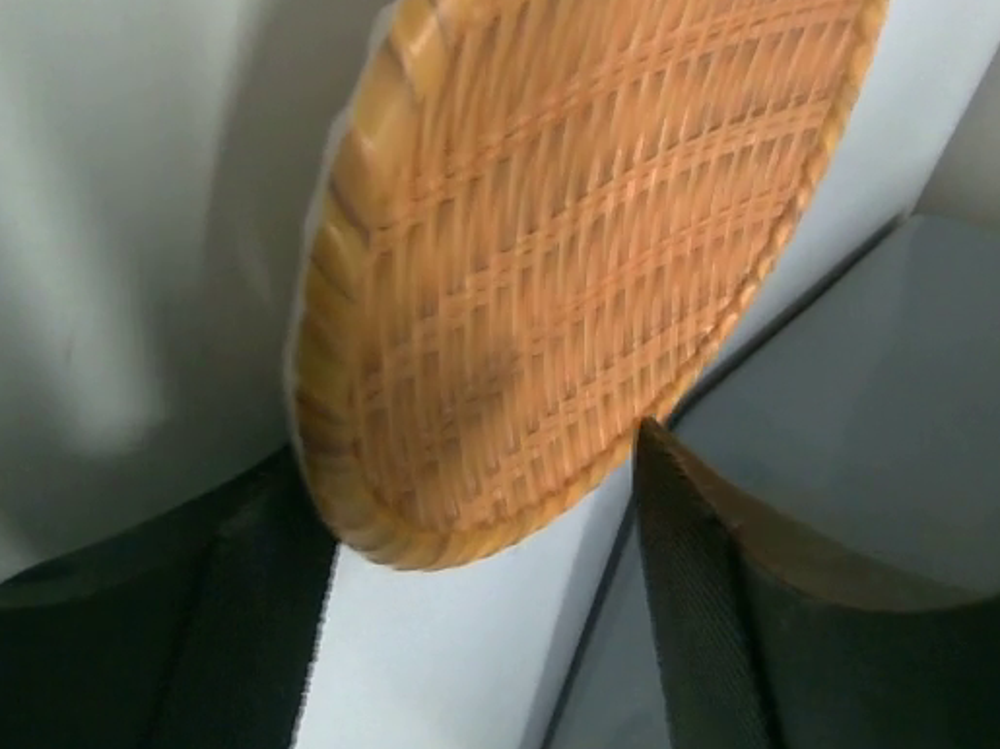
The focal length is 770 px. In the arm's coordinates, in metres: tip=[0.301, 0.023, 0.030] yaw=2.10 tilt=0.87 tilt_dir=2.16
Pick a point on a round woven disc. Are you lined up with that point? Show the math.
Round woven disc: pixel (604, 97)
Spot straight below the gripper: (465, 413)
Gap right in the image ≈ 0.044 m
Gap up in the image ≈ 0.049 m
Image right, in the arm's axes = (cos(yaw), sin(yaw)) = (cos(2.10), sin(2.10)) = (-0.505, 0.863)
Image up, in the arm's axes = (-sin(yaw), cos(yaw)) = (-0.863, -0.505)
Move = gap right × image right + gap up × image up = 0.044 × (-0.505, 0.863) + 0.049 × (-0.863, -0.505) = (-0.065, 0.013) m
Goal = tip + move = (0.301, 0.023) + (-0.065, 0.013) = (0.236, 0.036) m
Length of the move = √((-0.065)² + 0.013²) = 0.066 m
Lined up (within 0.02 m)? 0.066 ≥ 0.02, so no
